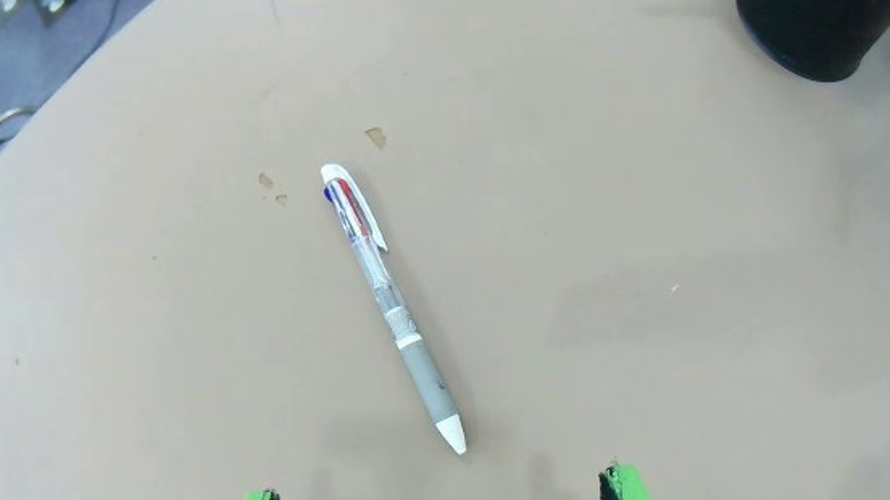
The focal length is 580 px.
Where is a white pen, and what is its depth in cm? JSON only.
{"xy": [392, 307], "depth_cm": 24.8}
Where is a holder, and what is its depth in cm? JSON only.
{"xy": [835, 5], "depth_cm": 17.2}
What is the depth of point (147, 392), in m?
0.27
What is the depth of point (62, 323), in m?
0.29
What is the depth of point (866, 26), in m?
0.17
